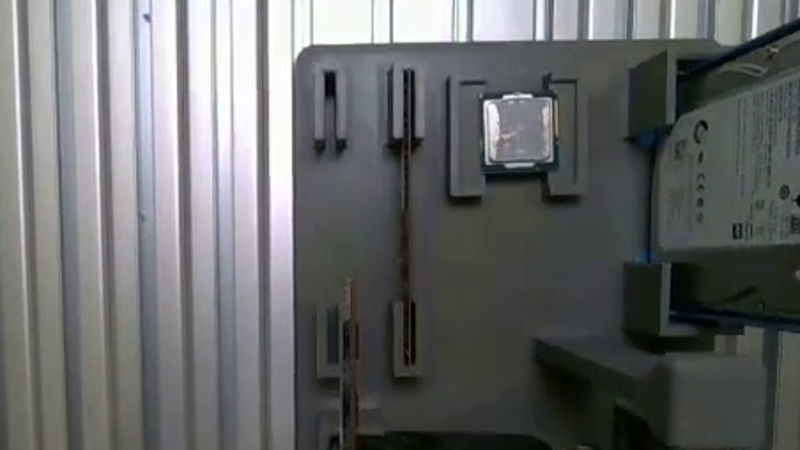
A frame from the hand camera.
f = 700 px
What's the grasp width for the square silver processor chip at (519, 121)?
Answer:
Approx. 3.4 centimeters.
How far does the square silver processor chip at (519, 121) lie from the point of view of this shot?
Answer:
Approx. 32.0 centimeters.
